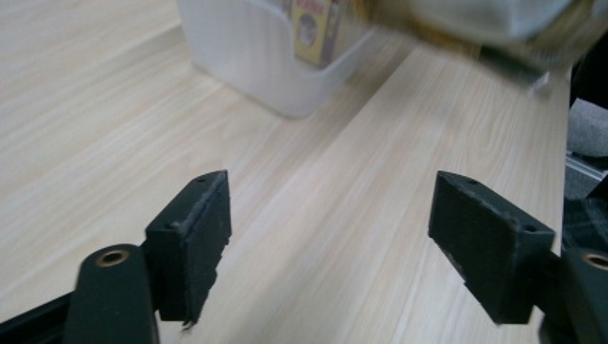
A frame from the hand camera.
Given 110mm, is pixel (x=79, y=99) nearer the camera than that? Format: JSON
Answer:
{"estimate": false}
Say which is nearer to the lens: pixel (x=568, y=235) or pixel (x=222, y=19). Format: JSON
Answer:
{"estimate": "pixel (x=222, y=19)"}
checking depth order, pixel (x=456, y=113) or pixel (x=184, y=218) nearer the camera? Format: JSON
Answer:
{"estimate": "pixel (x=184, y=218)"}
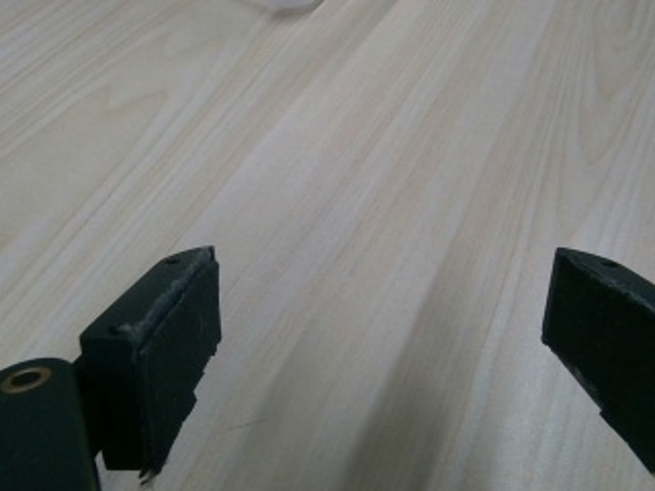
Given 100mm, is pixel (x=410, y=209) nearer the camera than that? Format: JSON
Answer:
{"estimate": false}
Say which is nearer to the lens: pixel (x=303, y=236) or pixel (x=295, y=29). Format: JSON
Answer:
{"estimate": "pixel (x=303, y=236)"}
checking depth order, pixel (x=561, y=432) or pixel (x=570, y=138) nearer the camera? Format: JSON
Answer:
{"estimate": "pixel (x=561, y=432)"}
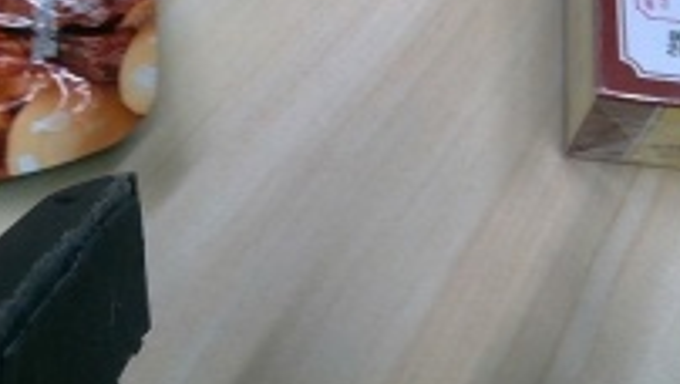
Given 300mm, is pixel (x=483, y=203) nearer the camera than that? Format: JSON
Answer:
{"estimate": true}
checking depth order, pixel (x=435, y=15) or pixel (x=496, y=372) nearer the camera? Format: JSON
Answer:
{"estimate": "pixel (x=496, y=372)"}
